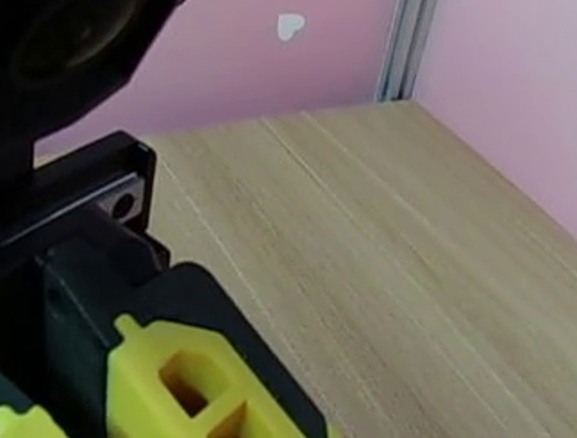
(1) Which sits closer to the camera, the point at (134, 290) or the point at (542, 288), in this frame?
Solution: The point at (134, 290), it seems.
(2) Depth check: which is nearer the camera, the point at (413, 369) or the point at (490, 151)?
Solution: The point at (413, 369).
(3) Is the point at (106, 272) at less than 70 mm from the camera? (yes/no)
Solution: No.
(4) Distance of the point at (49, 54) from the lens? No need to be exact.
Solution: I'd estimate 80 mm.
